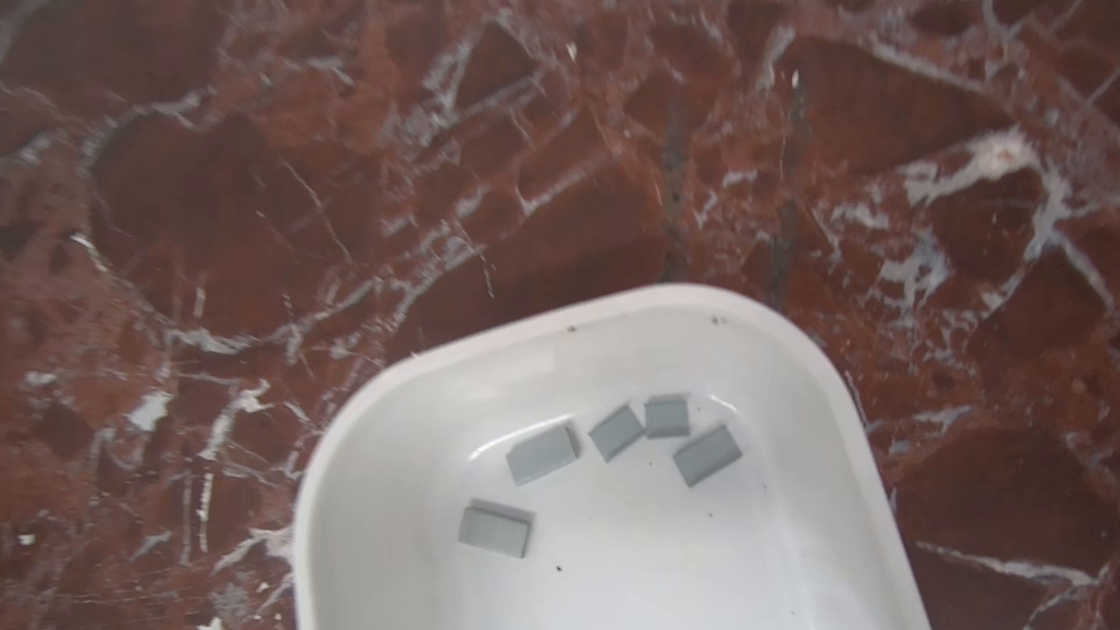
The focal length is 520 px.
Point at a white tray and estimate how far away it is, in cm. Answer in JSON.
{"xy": [747, 579], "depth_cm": 19.2}
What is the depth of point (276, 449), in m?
0.232
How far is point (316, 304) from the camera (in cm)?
24.1
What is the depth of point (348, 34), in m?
0.264
